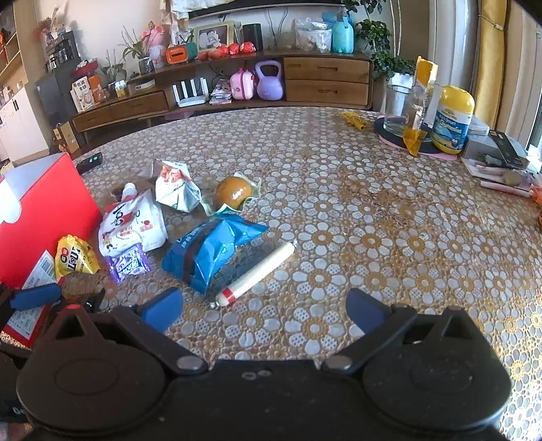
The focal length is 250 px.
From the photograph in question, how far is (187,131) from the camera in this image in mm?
454

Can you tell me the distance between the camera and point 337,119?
0.43 meters

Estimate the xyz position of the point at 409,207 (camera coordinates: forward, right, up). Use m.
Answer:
(0.253, 0.162, 0.026)

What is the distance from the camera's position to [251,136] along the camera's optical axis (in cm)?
39.8

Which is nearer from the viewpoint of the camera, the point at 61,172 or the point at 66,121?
the point at 61,172

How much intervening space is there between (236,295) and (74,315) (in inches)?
5.37

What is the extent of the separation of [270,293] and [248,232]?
54 millimetres

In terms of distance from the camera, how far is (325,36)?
109.5cm

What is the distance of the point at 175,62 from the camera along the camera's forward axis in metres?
1.40

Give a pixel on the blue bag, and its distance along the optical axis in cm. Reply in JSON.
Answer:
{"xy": [210, 251], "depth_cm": 19.5}

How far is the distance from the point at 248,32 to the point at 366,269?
1.75 metres

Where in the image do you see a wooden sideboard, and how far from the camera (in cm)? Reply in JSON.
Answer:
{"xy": [325, 80], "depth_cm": 125.4}

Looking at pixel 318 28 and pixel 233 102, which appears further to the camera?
pixel 233 102

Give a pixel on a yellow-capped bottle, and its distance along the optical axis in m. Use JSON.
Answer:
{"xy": [452, 119], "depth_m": 0.278}

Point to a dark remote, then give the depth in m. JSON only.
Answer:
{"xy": [90, 161], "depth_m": 0.405}

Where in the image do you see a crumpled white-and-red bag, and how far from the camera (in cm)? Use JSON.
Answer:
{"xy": [176, 190], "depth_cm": 24.6}

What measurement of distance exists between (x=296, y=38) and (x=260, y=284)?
162.8 cm

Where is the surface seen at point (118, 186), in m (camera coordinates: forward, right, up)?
(0.347, -0.231, 0.071)

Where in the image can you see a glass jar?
(396, 109)

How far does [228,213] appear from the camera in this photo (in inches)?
9.66

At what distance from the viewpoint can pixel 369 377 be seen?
0.05 meters

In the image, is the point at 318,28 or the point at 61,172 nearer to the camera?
the point at 61,172

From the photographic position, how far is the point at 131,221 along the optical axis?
227mm
